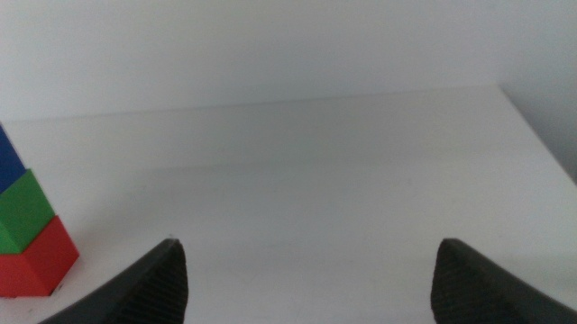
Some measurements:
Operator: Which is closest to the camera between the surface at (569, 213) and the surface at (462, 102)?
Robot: the surface at (569, 213)
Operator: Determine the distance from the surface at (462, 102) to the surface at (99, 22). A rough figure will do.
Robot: approx. 0.52m
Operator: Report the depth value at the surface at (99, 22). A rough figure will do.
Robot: approx. 0.59m
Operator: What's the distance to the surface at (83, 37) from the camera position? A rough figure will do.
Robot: approx. 0.60m
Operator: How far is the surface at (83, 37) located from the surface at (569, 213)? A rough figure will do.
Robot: approx. 0.64m
